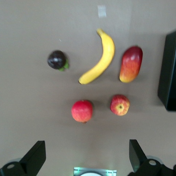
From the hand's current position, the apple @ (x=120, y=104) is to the right.
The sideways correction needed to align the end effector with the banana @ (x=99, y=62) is 1.8 cm to the right.
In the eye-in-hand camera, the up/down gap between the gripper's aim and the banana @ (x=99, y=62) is 12.3 cm up.
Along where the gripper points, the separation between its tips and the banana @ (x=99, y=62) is 30.7 cm.
